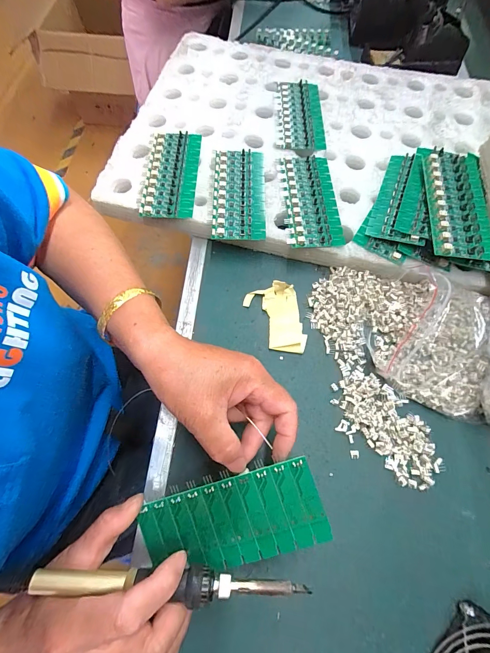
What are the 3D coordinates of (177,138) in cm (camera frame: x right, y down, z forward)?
(-9.0, -25.2, 40.4)

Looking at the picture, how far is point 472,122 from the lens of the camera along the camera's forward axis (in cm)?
42.1

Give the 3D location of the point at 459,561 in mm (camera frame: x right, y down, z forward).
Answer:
(185, 201, 270)

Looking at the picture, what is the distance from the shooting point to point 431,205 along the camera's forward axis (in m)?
0.33

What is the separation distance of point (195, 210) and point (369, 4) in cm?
51.8

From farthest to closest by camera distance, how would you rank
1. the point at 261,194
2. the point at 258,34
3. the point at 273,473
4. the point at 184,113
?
1. the point at 258,34
2. the point at 184,113
3. the point at 261,194
4. the point at 273,473

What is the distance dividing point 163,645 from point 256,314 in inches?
10.59

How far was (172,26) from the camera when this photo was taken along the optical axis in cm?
69.9

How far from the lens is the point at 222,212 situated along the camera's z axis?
1.177 ft

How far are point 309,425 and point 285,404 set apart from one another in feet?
0.32

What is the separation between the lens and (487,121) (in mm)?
417

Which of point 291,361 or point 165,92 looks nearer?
point 291,361

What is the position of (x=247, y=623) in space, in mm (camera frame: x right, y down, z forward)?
(3, 239, 263)

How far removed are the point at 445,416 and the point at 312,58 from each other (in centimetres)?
56.3

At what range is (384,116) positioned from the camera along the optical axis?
42.7cm

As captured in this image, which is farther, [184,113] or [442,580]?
[184,113]

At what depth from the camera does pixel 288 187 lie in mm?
372

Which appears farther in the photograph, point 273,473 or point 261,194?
point 261,194

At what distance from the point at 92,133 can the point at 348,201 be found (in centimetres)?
176.4

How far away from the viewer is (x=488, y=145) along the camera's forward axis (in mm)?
334

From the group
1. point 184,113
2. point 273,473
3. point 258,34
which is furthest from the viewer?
point 258,34

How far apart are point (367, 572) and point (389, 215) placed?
35.1 cm

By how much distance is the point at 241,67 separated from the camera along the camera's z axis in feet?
1.53
